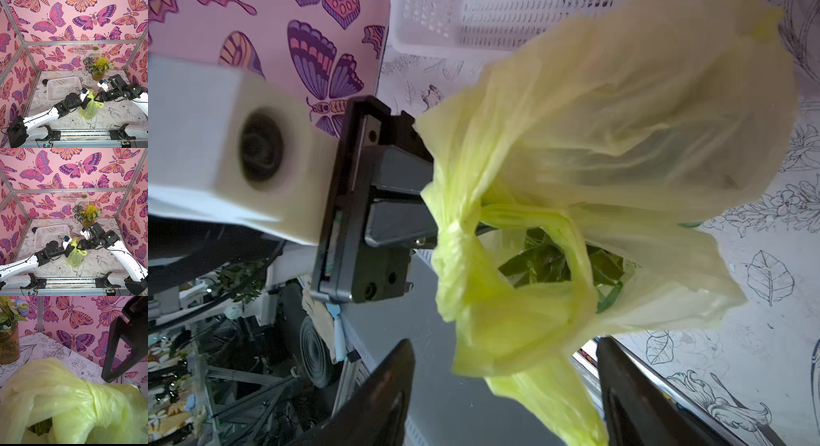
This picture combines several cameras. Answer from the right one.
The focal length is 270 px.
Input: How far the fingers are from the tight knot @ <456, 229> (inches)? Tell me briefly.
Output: Estimated at 1.8 inches.
